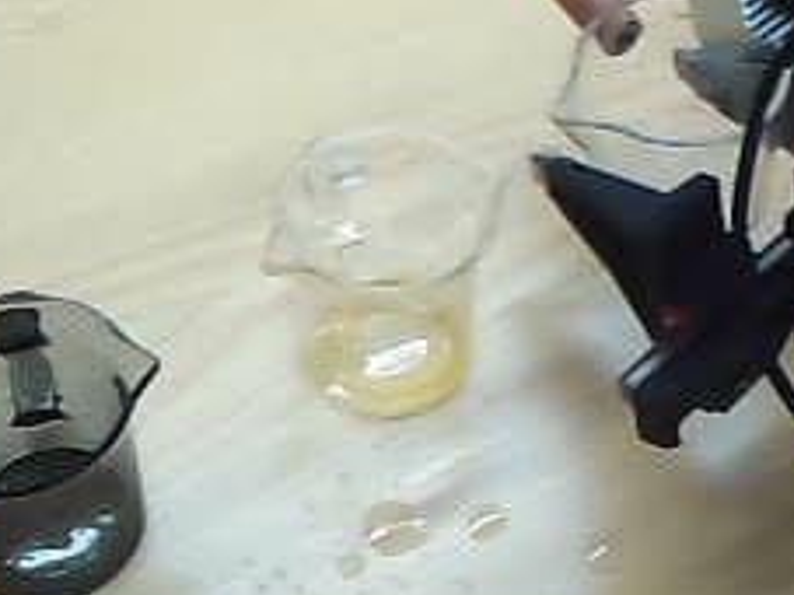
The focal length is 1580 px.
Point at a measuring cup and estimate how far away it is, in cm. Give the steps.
Position in the image: (379, 229)
Endpoints: (268, 251), (471, 289)
Apparent size = √((471 - 268)² + (289 - 251)²) = 207 px
True size ≈ 6.4 cm
Depth = focal length · true size / apparent size = 1580 · 6.4 / 207 = 48.9 cm
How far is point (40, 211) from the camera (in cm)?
50.2
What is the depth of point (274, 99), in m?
0.538
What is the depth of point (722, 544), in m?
0.429
